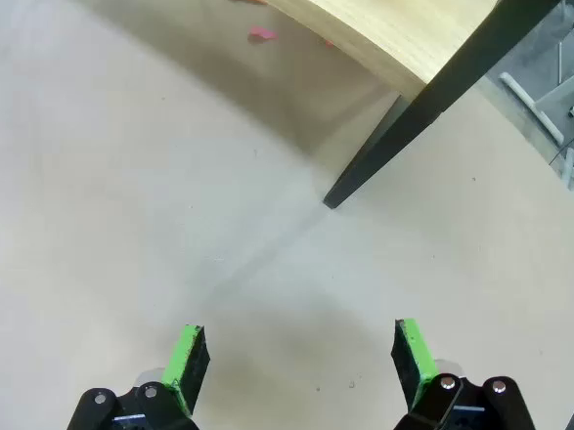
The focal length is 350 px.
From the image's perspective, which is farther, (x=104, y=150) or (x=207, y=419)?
(x=104, y=150)

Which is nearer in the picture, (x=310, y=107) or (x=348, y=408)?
(x=348, y=408)

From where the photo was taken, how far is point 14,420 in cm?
19.8

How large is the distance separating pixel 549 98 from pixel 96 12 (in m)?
1.76

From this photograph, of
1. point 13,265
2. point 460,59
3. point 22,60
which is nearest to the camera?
point 460,59

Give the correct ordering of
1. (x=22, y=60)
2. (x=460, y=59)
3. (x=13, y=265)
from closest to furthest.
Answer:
(x=460, y=59) < (x=13, y=265) < (x=22, y=60)

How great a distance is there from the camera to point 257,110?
0.908ft

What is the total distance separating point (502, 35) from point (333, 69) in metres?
0.24

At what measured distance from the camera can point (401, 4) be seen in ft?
0.39

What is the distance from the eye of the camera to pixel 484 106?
31.4 cm

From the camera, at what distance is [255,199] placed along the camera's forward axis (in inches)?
10.33

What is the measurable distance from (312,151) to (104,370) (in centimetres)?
23.6

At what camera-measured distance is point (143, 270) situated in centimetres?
24.2

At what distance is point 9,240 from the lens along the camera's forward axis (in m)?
0.23

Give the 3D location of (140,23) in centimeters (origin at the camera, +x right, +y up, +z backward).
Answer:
(-13.8, 18.3, -28.0)

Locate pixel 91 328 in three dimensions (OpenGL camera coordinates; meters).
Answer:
(-0.147, -0.085, -0.227)

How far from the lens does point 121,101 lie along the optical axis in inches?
10.36

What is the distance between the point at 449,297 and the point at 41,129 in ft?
1.25

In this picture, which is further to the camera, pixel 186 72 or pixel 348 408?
pixel 186 72

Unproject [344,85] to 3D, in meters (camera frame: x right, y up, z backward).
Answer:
(0.051, 0.114, -0.292)

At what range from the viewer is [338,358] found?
0.25 metres

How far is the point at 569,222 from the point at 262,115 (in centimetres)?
35.0

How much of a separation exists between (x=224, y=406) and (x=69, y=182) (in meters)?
0.21
